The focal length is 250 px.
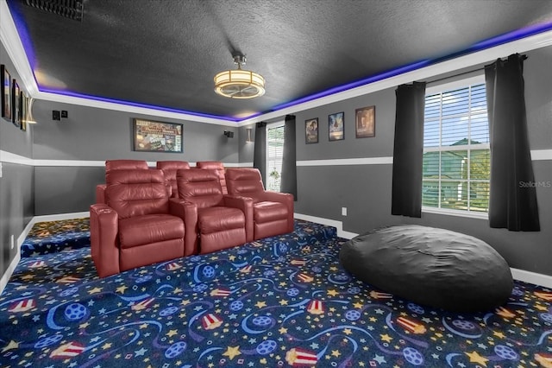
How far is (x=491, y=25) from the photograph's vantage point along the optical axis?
92.2 inches

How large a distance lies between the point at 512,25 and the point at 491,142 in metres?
1.10

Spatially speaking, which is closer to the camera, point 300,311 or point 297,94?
point 300,311

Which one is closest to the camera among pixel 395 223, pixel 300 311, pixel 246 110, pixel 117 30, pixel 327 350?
pixel 327 350

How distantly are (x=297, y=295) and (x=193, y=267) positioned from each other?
106 cm

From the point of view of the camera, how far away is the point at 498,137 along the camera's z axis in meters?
2.64

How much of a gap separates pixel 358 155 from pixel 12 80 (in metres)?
4.32

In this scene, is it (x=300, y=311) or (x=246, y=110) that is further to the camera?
(x=246, y=110)

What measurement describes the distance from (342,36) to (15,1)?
2.80 metres

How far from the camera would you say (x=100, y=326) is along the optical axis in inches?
71.4

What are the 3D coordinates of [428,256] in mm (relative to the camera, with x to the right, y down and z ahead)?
(1287, 609, 2141)

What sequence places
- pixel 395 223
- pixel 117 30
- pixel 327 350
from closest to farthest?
pixel 327 350, pixel 117 30, pixel 395 223

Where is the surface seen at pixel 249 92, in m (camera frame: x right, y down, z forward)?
(-0.33, -1.16, 3.21)

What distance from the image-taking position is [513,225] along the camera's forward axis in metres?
2.55

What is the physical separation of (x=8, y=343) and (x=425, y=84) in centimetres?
458

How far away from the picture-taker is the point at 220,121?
6.54 meters

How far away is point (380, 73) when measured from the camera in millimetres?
3541

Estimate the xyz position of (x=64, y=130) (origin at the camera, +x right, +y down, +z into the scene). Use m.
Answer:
(-3.81, -0.95, 4.55)

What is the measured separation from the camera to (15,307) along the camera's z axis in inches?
69.9

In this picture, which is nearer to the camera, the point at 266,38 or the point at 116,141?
the point at 266,38

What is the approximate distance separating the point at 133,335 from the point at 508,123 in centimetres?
381

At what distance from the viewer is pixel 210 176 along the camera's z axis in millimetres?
3703

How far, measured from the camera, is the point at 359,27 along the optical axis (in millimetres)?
2383
